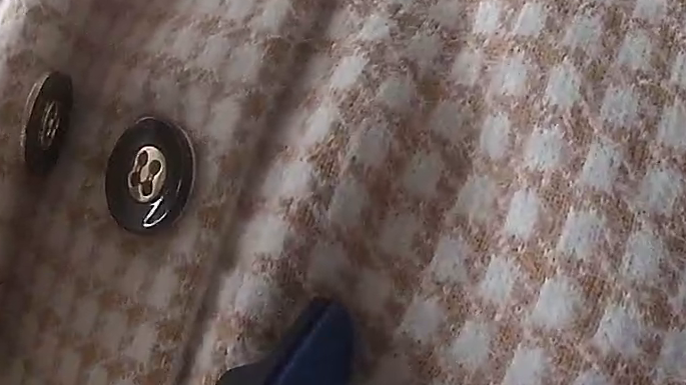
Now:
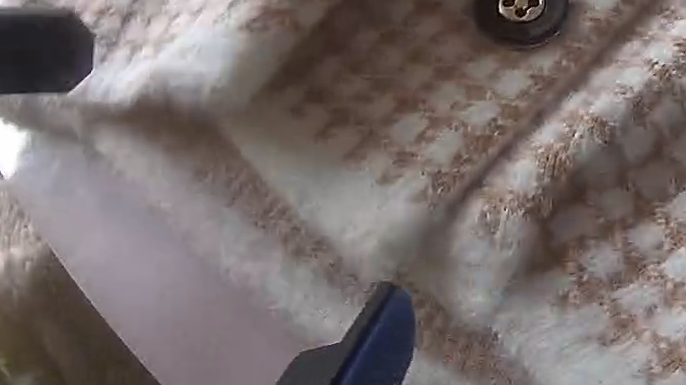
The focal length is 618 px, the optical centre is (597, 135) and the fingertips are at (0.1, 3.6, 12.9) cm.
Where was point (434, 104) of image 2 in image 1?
[106, 346]
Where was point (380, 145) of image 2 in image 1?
out of view
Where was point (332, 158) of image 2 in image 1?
out of view
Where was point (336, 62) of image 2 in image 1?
[32, 320]
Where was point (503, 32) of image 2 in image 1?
[138, 223]
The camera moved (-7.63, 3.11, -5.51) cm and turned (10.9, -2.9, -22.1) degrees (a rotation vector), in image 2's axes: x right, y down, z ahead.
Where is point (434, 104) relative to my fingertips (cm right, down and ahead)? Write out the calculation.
In image 1: (106, 346)
Lens distortion: too large to triangulate
Depth ~ 15.3 cm
Right of the camera ~ -4.2 cm
Down from the camera ~ -0.8 cm
Offset = (right, down, depth) - fingertips = (-4.2, -0.8, 15.3) - (0.1, 3.6, 12.9) = (-4.3, -4.4, 2.4) cm
Between the fingers? no
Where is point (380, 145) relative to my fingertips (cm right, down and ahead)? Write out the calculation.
In image 1: out of view, so can't triangulate
Depth ~ 14.3 cm
Right of the camera ~ -5.3 cm
Down from the camera ~ 0.2 cm
Offset = (right, down, depth) - fingertips = (-5.3, 0.2, 14.3) - (0.1, 3.6, 12.9) = (-5.4, -3.4, 1.4) cm
Between the fingers? no
